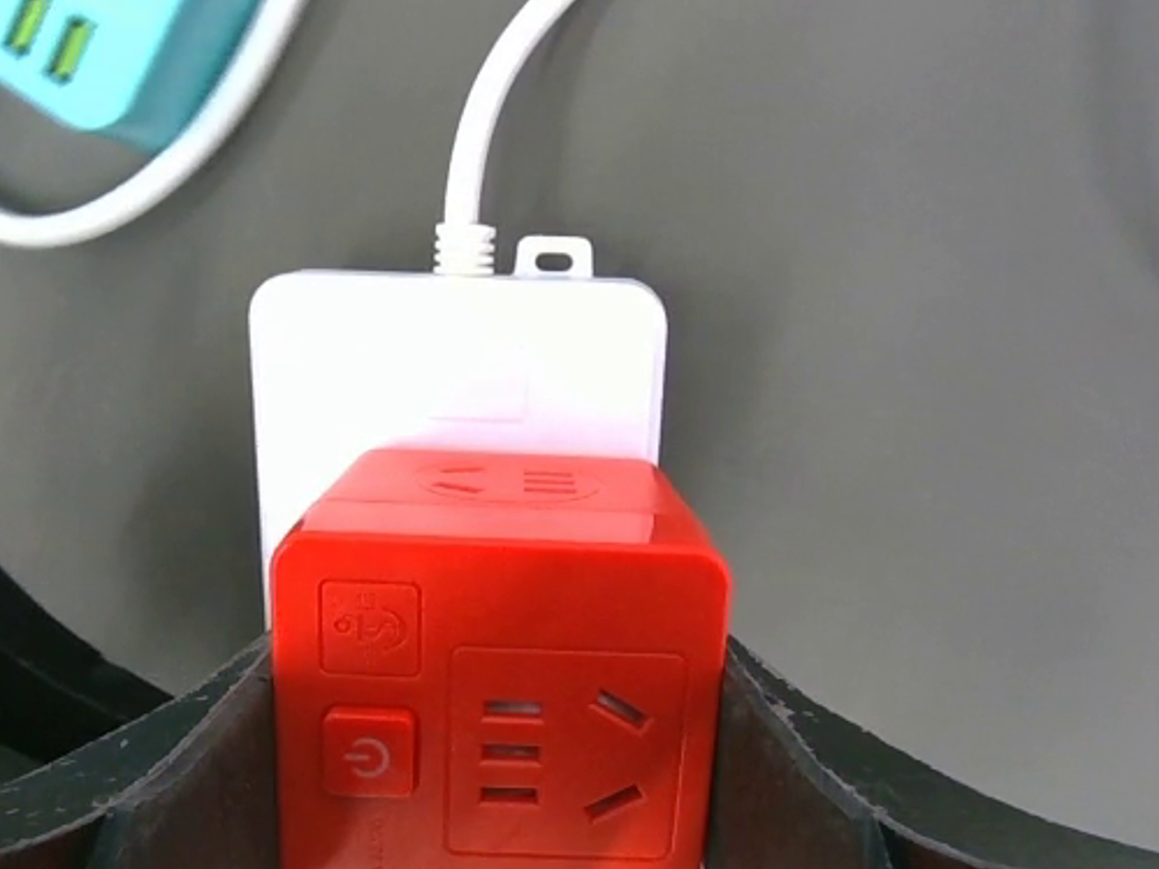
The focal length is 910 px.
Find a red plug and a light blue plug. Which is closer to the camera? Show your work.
Red plug: pixel (501, 624), depth ≈ 11.5 cm
Light blue plug: pixel (114, 40), depth ≈ 17.0 cm
Comparison: 11.5 < 17.0
Closer: red plug
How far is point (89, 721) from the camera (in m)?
0.165
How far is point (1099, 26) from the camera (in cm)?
18.0
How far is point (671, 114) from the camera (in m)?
0.191
